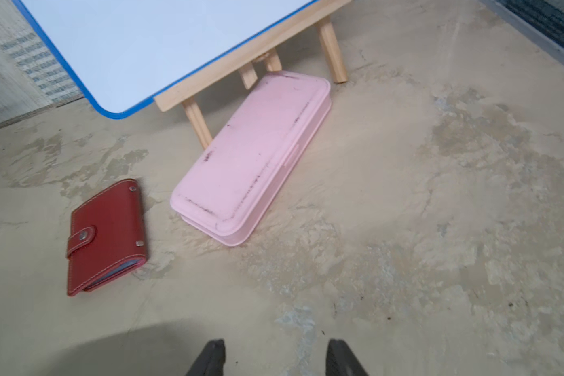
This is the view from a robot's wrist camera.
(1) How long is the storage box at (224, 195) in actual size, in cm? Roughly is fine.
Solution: 20 cm
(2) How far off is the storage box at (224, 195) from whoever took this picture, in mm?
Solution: 255 mm
